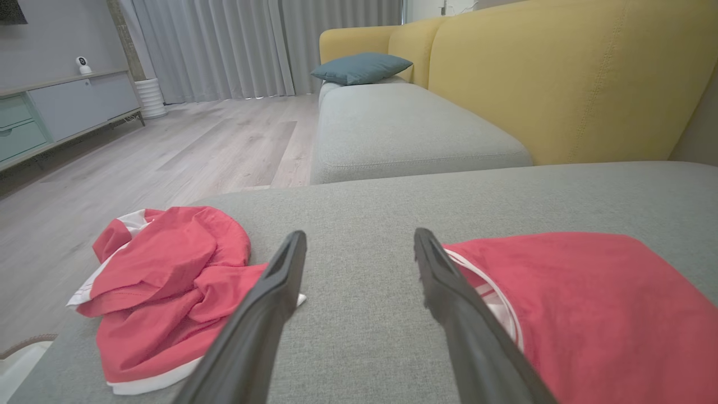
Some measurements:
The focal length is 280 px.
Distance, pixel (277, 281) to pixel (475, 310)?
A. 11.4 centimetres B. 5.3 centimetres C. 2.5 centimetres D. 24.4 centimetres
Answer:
B
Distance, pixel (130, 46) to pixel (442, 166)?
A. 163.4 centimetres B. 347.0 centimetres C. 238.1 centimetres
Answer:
B
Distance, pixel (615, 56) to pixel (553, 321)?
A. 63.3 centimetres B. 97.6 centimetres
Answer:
A
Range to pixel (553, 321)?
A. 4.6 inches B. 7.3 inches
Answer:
B
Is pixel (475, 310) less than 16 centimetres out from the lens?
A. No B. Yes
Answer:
B
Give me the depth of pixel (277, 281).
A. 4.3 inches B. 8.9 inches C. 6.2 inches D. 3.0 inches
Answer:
D
